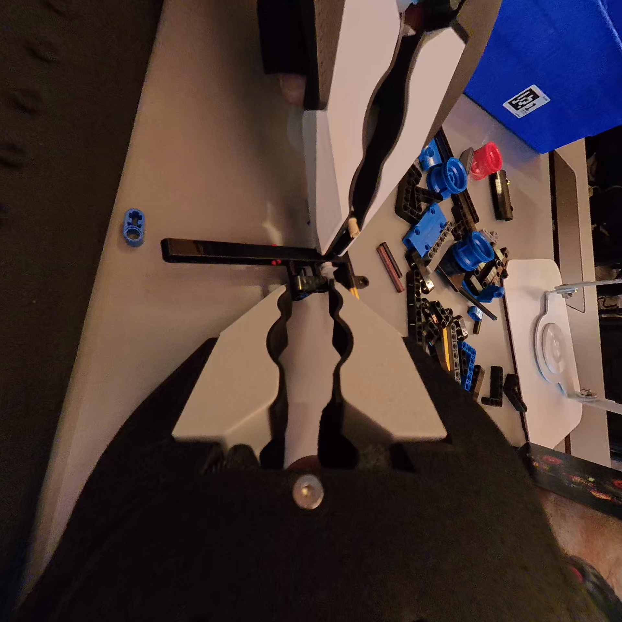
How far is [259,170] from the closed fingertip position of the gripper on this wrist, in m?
0.08

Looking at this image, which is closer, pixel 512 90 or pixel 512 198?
pixel 512 90

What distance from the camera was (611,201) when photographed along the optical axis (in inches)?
51.01

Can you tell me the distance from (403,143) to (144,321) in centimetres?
14.7

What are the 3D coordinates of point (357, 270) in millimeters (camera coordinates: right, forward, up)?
(34, 190, 29)

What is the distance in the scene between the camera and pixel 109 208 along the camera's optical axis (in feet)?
0.37

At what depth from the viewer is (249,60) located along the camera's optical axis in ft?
0.53

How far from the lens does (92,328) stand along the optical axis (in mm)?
111

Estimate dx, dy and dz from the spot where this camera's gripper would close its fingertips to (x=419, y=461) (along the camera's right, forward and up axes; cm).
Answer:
(2.4, -9.4, -4.8)

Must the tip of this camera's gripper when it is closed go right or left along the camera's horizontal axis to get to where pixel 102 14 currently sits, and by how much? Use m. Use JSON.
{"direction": "left", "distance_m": 0.087}

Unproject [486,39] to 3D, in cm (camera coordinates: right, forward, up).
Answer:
(7.7, 11.5, 12.0)

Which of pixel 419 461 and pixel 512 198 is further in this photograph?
pixel 512 198

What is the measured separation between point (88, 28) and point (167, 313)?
11.8cm

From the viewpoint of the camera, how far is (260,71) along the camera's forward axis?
0.16 meters

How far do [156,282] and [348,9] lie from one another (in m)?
0.13

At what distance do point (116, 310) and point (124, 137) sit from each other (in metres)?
0.08

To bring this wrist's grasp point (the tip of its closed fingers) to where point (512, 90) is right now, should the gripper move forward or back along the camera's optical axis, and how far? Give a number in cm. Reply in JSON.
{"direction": "forward", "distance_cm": 13.0}

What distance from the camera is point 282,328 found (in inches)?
4.06

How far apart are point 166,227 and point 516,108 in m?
0.41

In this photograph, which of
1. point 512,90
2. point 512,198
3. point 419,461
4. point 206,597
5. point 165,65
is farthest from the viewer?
point 512,198

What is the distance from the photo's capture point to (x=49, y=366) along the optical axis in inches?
3.73

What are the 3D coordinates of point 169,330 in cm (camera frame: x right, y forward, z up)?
(-6.8, 12.6, -1.0)

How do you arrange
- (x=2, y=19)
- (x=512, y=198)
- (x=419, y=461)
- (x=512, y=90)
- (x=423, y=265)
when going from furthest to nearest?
(x=512, y=198)
(x=512, y=90)
(x=423, y=265)
(x=2, y=19)
(x=419, y=461)

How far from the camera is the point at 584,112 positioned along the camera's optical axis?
306 millimetres

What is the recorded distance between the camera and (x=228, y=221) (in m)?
0.15

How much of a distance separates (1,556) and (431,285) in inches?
10.31

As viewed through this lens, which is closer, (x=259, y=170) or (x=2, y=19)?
(x=2, y=19)
